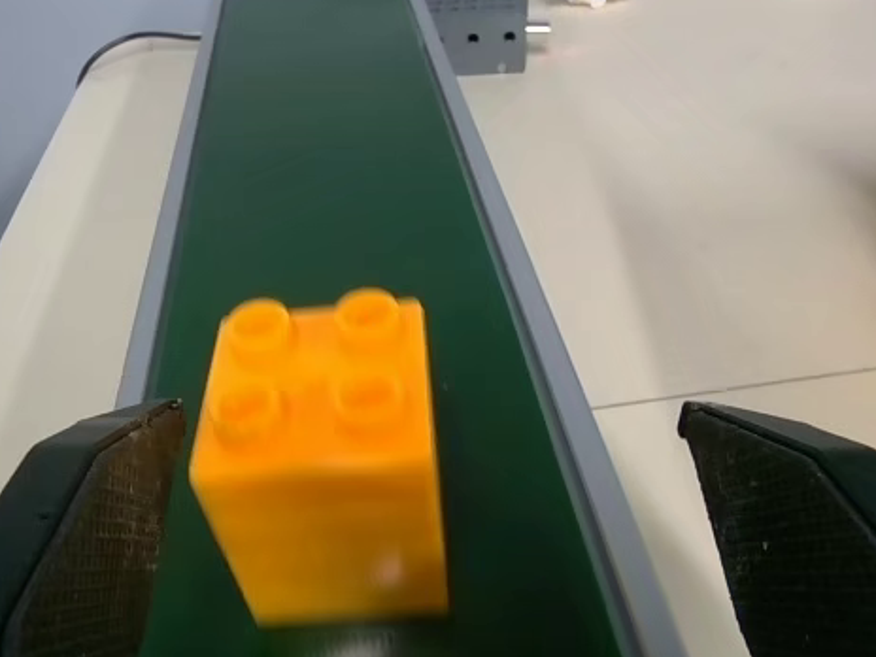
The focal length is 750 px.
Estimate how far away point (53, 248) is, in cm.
34.4
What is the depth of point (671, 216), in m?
0.298
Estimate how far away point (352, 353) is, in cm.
10.1
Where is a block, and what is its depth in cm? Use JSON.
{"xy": [323, 454], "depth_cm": 8.9}
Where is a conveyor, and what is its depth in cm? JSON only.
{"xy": [306, 133], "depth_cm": 21.7}
